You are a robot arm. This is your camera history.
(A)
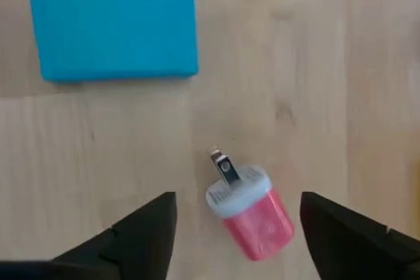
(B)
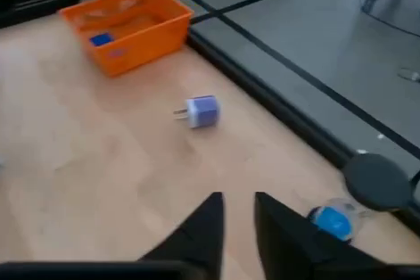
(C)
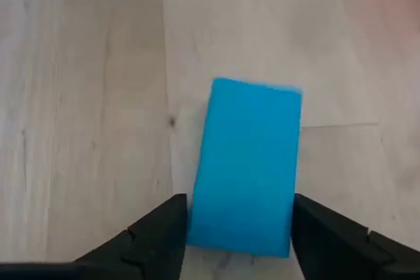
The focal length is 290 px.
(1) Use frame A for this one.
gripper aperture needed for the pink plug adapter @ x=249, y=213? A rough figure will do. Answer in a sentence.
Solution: I'd put it at 3 centimetres.
